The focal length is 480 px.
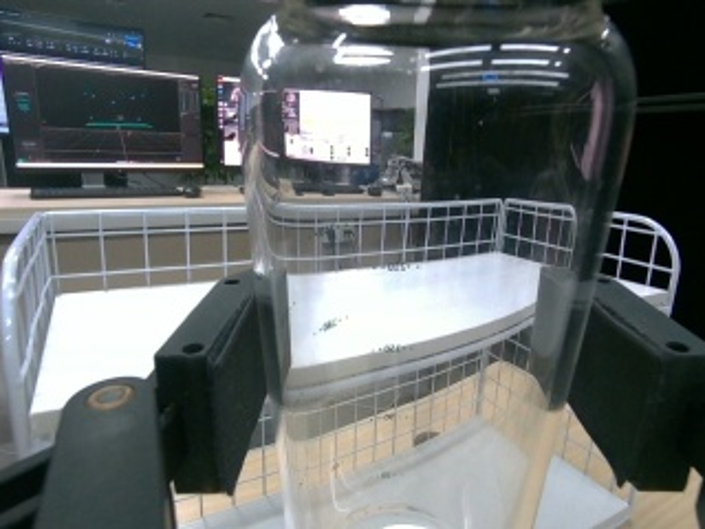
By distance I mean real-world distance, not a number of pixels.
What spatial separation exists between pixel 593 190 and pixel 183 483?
0.075m

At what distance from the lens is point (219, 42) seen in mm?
4258

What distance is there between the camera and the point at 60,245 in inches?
52.79

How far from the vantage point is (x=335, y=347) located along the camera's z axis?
0.073 meters

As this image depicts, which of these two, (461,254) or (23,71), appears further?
(23,71)

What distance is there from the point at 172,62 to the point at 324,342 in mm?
4662

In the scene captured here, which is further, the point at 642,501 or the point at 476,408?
the point at 642,501

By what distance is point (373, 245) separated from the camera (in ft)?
0.218

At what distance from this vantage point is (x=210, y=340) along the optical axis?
74 mm

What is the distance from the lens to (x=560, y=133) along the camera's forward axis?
0.060 m

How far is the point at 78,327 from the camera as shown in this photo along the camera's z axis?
24.7cm

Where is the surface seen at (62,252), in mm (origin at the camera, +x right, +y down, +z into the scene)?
(-793, -34, 1343)

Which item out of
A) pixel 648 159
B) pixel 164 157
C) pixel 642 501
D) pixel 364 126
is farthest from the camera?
pixel 164 157

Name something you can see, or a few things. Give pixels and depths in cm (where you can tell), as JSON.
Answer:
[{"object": "basket", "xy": [106, 250]}, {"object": "jar", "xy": [424, 254], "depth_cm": 6.6}]

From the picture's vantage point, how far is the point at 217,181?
204.4cm

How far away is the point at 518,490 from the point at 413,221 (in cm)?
5.3

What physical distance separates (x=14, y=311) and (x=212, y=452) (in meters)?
0.129

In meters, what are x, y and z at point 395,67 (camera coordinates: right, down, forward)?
(0.005, -0.024, 0.058)
